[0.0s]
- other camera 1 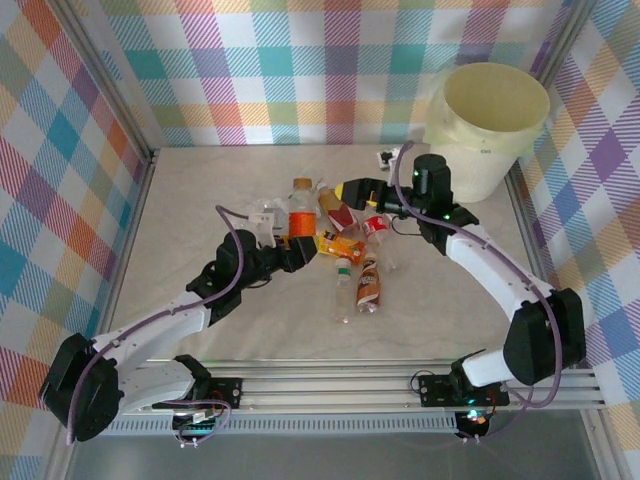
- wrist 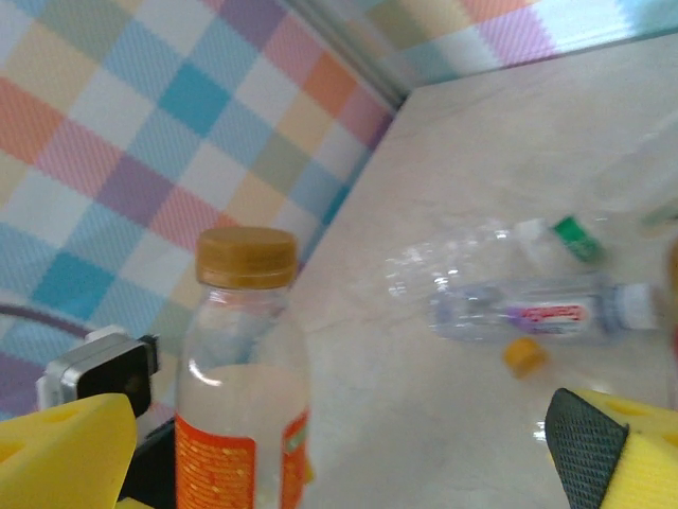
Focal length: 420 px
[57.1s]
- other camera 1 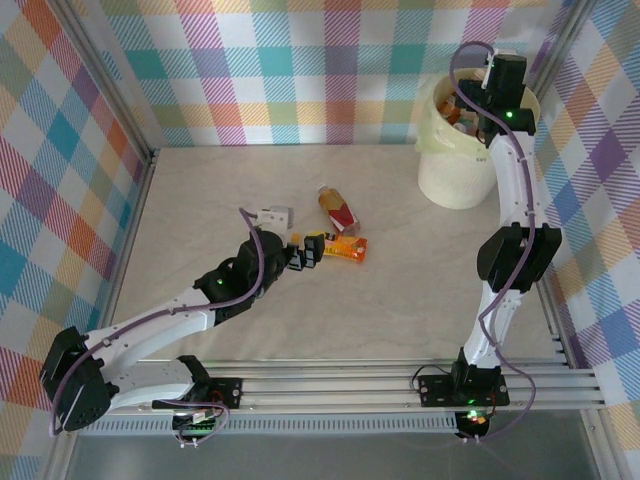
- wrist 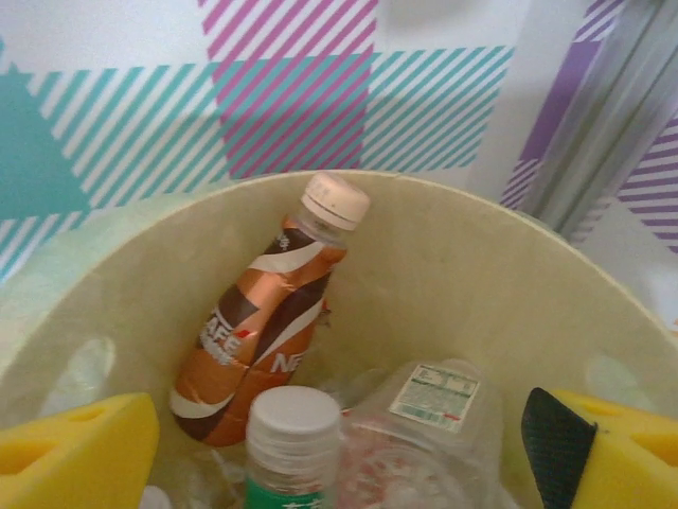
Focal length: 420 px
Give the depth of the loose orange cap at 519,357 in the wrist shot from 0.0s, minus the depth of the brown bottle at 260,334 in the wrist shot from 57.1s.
10.9 cm
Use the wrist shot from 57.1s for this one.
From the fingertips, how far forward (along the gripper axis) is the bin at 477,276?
Around 14.6 cm
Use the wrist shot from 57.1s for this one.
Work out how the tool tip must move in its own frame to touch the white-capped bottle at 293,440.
Left: 1.8 cm / down: 6.9 cm / forward: 5.0 cm
